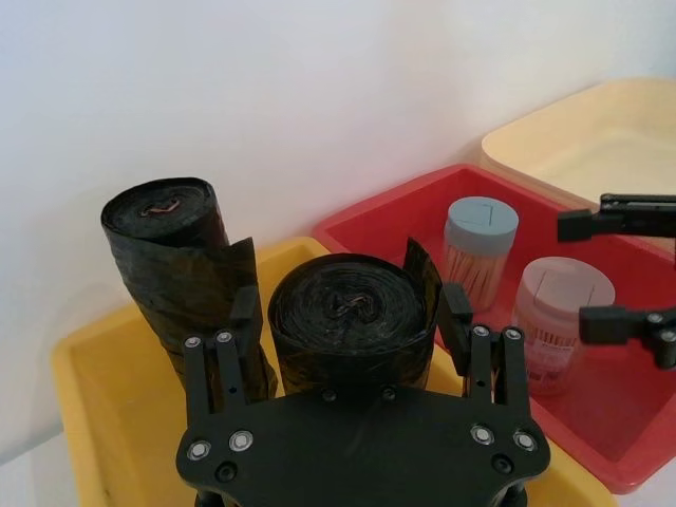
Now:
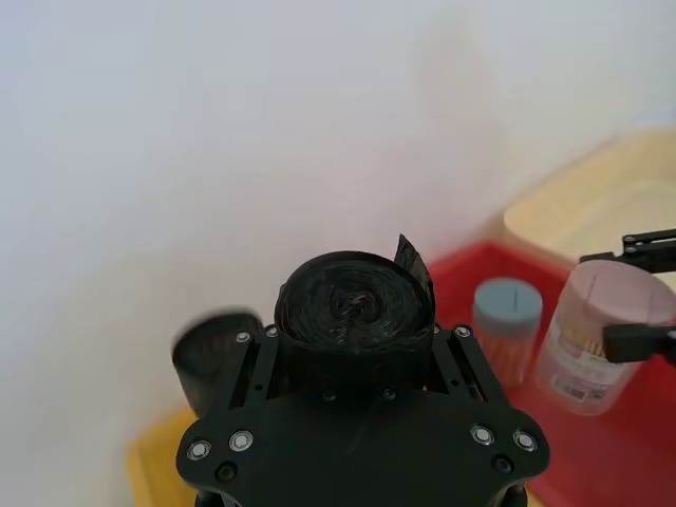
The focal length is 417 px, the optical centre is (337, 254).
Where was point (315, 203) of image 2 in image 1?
[282, 89]
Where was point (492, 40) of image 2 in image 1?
out of view
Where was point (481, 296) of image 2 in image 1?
[454, 212]
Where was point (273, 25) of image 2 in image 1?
out of view
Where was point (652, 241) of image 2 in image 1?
moved
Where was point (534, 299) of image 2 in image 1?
[510, 216]
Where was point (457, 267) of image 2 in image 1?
[431, 188]
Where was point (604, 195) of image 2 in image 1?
[580, 138]
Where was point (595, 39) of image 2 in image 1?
out of view
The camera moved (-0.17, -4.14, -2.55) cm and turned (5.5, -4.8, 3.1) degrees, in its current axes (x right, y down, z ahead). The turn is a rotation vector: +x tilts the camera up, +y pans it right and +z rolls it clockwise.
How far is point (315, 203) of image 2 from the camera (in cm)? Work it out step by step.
In image 1: (282, 89)
Lens distortion: small
With the camera's turn undone = (282, 89) rotated by (-5.5, 4.8, -3.1) degrees = (311, 137)
Parallax in y = 137 - 203 = -66 px
Pixels from centre = 137 - 254 = -117 px
Depth = (focal length * move down - pixels from centre * move ahead) / parallax = (417 * (-4.14) - (-117) * (-2.55)) / (-66) = (-1726.38 - 298.35) / (-66) = -2024.73 / (-66) = 30.7 cm
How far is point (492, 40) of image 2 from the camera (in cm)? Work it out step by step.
In image 1: out of view, so can't triangulate
Depth ≈ 36.6 cm
